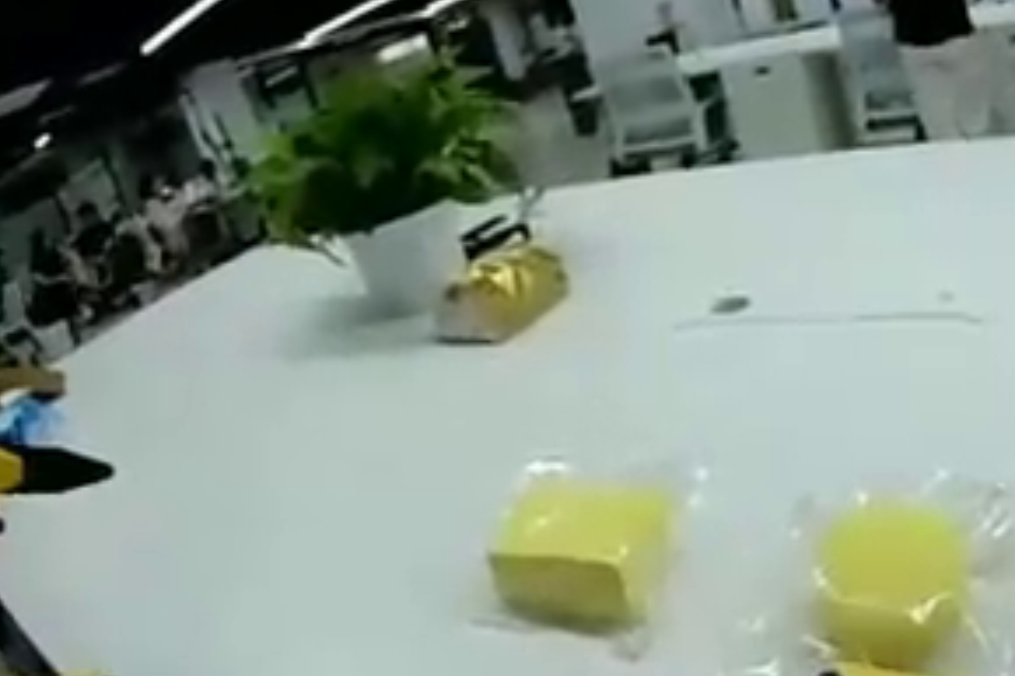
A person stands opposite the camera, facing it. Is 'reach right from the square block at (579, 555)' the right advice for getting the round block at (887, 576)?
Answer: no
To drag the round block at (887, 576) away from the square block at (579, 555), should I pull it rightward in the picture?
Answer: yes
